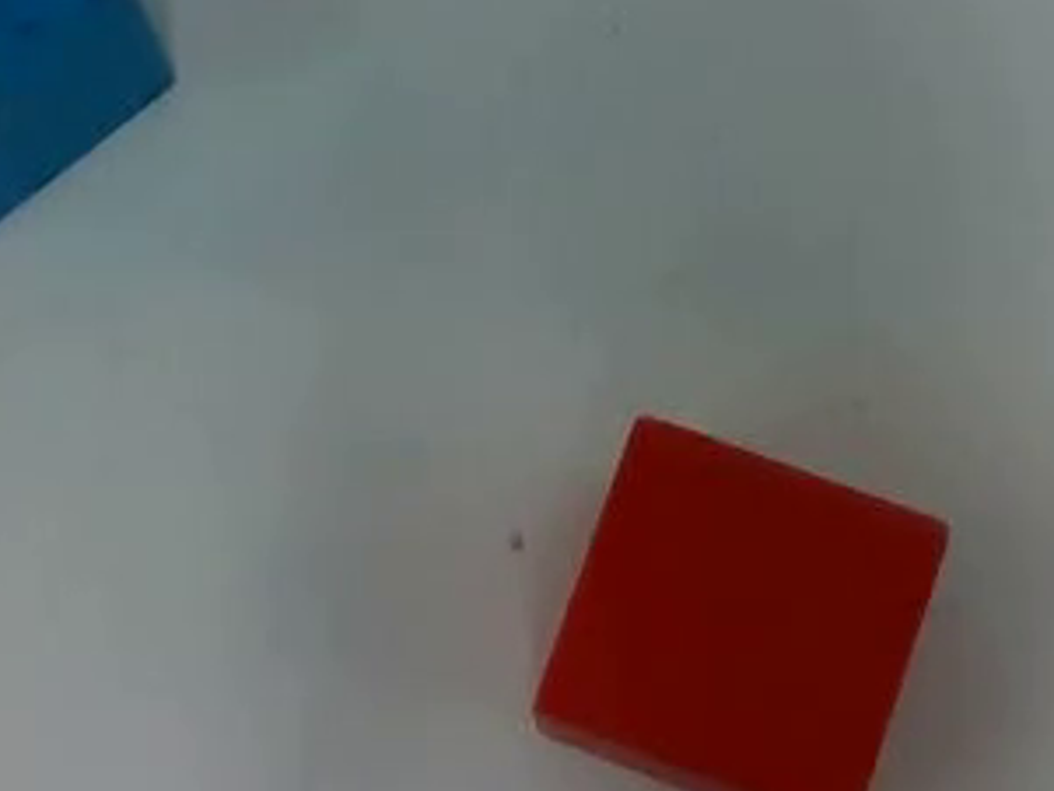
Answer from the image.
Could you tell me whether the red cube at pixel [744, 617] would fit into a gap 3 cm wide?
no
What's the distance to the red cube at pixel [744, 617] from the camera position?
12.1 in
